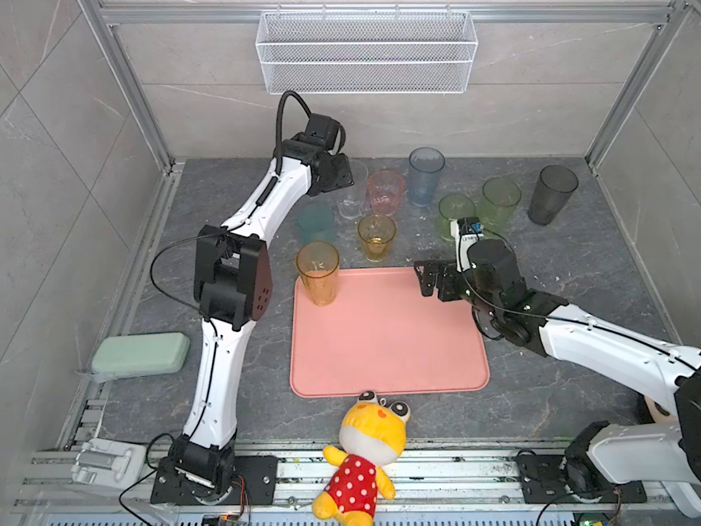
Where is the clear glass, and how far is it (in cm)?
(349, 209), 109.4 cm
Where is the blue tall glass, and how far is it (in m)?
(425, 168), 1.034 m
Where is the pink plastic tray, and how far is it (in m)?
(378, 326), 0.927 m
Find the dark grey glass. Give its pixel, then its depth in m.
(557, 184), 1.005 m
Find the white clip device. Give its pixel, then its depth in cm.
(110, 463), 74.9 cm
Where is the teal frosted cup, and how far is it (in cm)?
(311, 227), 94.4 cm
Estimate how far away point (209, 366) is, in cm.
63.0
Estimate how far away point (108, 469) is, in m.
0.74
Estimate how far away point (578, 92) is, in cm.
111.7
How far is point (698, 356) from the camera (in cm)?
46.8
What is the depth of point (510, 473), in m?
0.76
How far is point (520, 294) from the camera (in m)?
0.67
